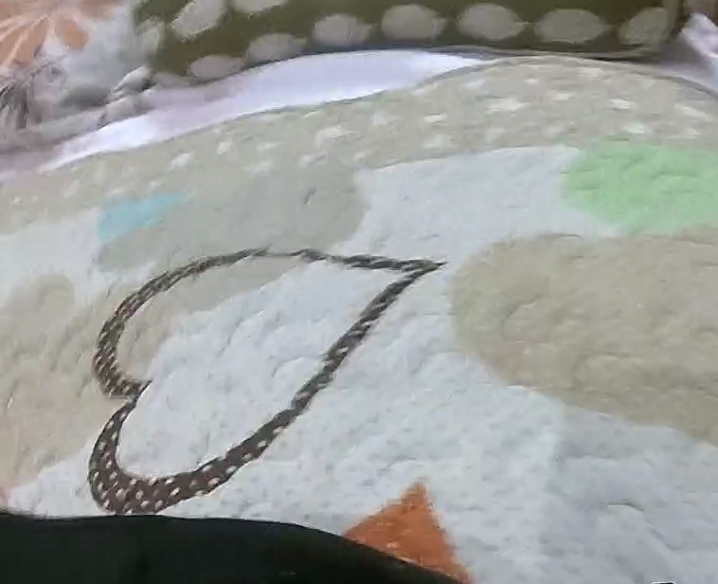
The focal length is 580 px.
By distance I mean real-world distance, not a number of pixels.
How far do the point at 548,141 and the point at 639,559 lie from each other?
0.615ft

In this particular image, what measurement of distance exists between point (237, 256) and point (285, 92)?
178 mm

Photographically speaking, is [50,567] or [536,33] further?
[536,33]

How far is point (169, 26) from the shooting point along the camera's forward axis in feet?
1.30

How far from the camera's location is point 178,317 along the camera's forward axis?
20.8 cm

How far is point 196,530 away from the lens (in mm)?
133

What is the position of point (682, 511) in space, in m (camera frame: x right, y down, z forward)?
(0.072, 0.046, 0.109)

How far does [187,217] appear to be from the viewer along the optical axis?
0.868 ft

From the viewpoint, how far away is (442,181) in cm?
23.4

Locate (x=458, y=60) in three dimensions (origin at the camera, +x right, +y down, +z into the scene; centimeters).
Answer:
(5.5, -14.6, 33.8)

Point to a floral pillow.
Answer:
(2, 46)

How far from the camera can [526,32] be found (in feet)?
1.10

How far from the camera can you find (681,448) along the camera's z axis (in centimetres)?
12.1

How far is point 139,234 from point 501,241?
0.17m

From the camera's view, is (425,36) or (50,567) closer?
(50,567)

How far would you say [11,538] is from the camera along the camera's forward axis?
5.99 inches

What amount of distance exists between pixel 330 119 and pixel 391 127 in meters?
0.04

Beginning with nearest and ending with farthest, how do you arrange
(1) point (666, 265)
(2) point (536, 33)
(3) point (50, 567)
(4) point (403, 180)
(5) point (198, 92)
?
(3) point (50, 567) < (1) point (666, 265) < (4) point (403, 180) < (2) point (536, 33) < (5) point (198, 92)
